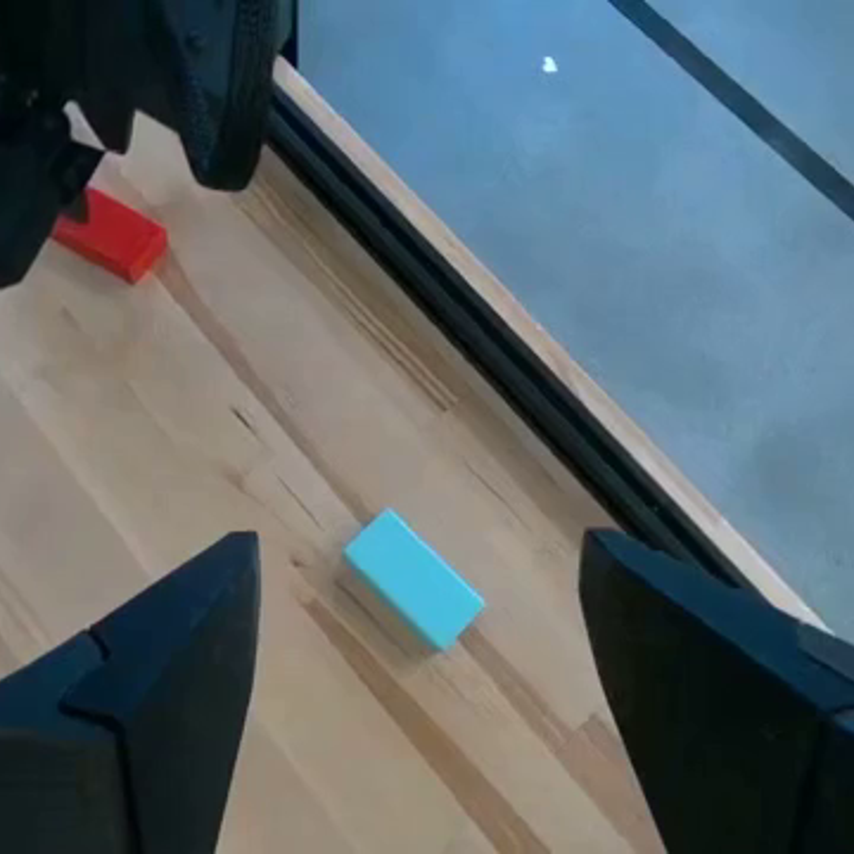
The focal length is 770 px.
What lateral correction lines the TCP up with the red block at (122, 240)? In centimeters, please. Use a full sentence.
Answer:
The side offset from the fingertips to the red block at (122, 240) works out to 12.7 cm to the left.
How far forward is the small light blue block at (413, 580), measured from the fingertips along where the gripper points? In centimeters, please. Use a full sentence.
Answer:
To be level with the small light blue block at (413, 580), the gripper must still advance 19.5 cm.
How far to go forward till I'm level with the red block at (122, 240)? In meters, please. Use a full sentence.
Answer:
The approach depth from the fingertips to the red block at (122, 240) is about 0.290 m.
